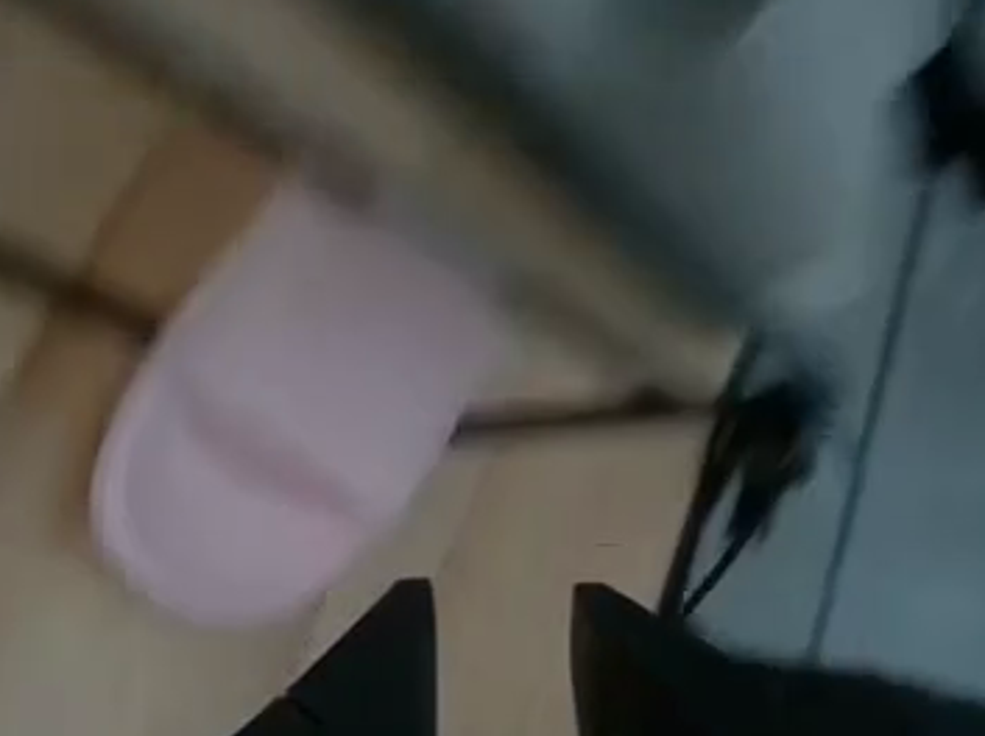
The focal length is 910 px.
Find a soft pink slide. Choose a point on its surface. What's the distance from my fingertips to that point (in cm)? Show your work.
Where the fingertips would meet: at (505, 635), depth ≈ 11.0 cm
Soft pink slide: at (325, 355), depth ≈ 29.3 cm
Forward = object depth − fingertip depth = 29.3 − 11.0 = 18.3 cm
Right of the fingertips ≈ -4.1 cm
Down from the fingertips ≈ -5.9 cm
Total distance = √(forward² + right² + down²) = √(18.3² + (-4.1)² + (-5.9)²) = 19.7 cm
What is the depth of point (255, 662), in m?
0.33
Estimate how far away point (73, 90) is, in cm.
28.4
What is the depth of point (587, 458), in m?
0.46
